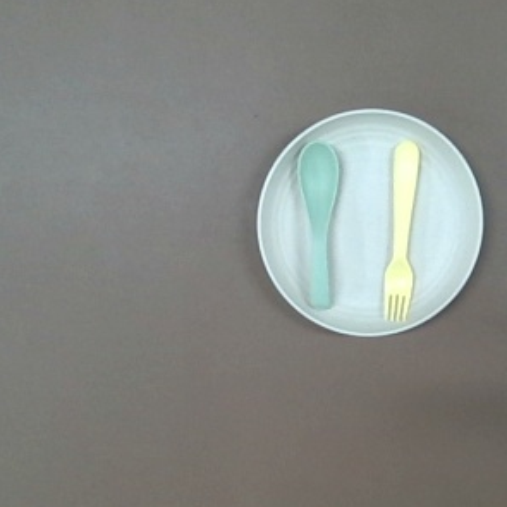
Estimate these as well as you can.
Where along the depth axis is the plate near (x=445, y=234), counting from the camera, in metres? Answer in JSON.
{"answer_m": 0.609}
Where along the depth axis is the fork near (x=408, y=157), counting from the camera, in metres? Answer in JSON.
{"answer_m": 0.594}
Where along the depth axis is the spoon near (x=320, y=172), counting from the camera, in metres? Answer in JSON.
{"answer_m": 0.595}
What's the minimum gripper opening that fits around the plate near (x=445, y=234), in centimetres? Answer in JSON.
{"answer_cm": 20.2}
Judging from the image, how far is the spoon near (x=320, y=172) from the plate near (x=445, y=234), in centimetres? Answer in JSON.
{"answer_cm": 12.7}
